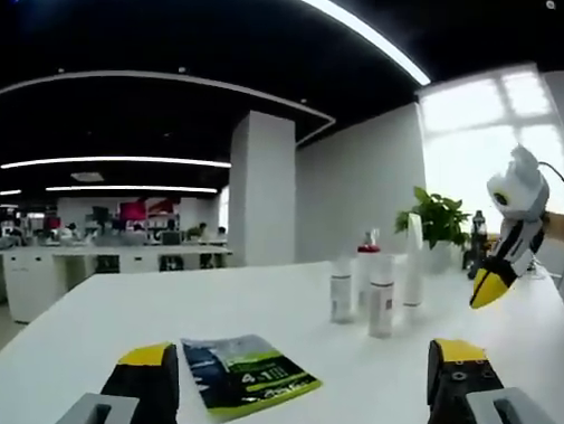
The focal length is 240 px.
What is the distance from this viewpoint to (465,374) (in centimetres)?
5.4

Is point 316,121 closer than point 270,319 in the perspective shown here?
No

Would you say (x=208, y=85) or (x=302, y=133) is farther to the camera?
(x=302, y=133)

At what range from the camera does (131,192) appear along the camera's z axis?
15.451 ft

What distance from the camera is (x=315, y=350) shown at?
27.2 centimetres

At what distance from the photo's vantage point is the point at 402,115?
7.973 feet

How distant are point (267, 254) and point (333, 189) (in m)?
1.363

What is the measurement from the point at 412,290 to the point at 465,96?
259.0 centimetres

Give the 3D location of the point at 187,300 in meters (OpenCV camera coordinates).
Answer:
(-0.230, 0.204, 0.504)

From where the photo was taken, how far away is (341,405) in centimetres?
15.4

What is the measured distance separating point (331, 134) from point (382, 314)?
11.689 feet

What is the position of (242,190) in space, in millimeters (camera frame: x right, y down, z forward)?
(-481, -264, 2888)

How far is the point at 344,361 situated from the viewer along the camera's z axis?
237mm

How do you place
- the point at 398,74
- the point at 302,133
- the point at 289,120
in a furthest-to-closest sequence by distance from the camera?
1. the point at 302,133
2. the point at 289,120
3. the point at 398,74

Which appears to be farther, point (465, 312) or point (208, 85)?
point (208, 85)

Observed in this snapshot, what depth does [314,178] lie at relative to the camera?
12.486 ft

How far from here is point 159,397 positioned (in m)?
0.054

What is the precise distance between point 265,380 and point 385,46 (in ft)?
7.397

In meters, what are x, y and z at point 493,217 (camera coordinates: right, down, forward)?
(1.908, -0.014, 1.516)

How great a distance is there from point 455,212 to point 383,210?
181.7 centimetres

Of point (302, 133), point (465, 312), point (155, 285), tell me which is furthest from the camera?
point (302, 133)

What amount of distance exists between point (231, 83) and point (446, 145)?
244.0 cm

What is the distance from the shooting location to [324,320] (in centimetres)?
38.7
